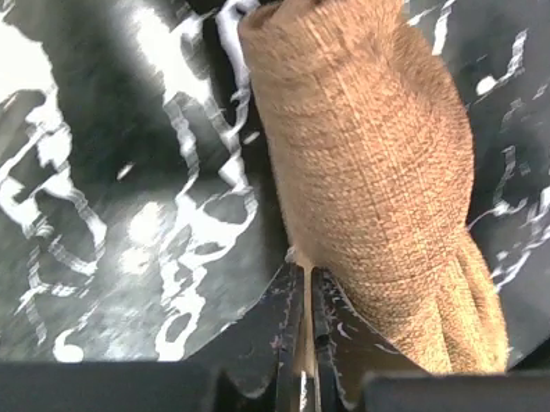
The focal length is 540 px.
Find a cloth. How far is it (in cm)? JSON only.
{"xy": [363, 114], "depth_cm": 12.6}
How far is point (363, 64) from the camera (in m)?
0.122
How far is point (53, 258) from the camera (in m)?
0.160
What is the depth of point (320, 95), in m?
0.121
